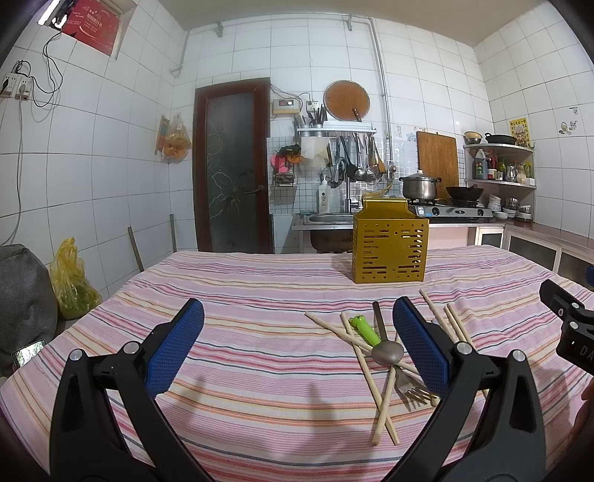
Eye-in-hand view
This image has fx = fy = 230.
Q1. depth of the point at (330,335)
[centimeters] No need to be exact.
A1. That's 27 centimeters.

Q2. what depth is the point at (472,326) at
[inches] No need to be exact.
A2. 9 inches, roughly.

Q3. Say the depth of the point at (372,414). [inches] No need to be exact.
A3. It's about 6 inches away.

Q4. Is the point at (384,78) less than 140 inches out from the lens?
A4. yes

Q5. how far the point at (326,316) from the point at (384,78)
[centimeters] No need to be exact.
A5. Roughly 198 centimeters.

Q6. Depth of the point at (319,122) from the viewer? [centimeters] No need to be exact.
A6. The depth is 155 centimeters.

